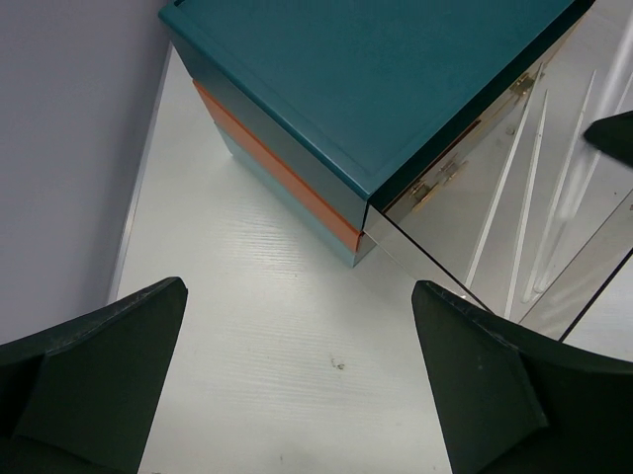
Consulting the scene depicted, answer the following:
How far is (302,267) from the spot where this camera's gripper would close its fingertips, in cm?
32.8

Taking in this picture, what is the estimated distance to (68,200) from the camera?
446 millimetres

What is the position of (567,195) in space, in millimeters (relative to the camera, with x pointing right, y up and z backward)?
(319, 61, -480)

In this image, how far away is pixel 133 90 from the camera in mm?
546

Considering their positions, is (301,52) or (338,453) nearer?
(301,52)

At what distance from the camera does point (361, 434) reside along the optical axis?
41.9 centimetres

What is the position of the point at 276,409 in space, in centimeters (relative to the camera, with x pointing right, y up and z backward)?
(-4.1, -18.6, -43.3)

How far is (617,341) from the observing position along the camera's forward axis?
42.8 centimetres

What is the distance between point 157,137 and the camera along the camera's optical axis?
54.5 cm

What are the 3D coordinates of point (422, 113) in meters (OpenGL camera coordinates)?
(0.074, 0.088, -0.260)

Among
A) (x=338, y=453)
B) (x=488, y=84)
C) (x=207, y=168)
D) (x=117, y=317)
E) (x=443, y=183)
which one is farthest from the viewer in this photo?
(x=207, y=168)

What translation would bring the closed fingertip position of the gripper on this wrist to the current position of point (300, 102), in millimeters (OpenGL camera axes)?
(-3, 115, -119)

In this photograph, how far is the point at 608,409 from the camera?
0.174 ft

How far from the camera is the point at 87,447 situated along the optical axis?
86 millimetres

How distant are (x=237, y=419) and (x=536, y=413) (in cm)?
41.9

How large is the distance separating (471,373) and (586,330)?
437 mm

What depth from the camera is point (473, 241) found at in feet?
1.55

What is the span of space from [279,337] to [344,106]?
28.6cm

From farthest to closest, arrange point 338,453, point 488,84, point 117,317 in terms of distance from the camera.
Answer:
point 338,453, point 488,84, point 117,317

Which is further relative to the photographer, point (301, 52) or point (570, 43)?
point (570, 43)

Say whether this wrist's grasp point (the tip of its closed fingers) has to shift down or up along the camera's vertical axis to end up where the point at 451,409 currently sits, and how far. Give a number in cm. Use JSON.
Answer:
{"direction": "down", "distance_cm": 3.1}

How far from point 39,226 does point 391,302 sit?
1.303 feet

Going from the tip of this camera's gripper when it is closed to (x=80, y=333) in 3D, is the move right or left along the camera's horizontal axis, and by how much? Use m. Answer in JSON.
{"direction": "left", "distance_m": 0.048}

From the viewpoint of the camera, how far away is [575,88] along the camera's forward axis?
0.52 metres

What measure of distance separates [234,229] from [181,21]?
0.839 ft

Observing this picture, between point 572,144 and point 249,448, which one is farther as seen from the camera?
point 572,144

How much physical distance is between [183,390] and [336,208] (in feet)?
0.96
